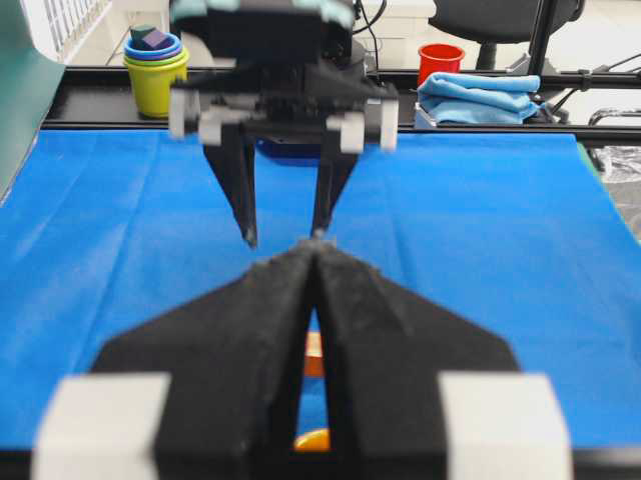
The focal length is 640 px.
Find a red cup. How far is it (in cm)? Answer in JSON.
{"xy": [440, 62], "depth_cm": 69.1}
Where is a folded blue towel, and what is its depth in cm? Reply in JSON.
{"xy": [478, 94], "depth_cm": 66.4}
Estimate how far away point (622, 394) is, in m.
0.388
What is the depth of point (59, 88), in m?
0.764
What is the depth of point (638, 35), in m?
2.284
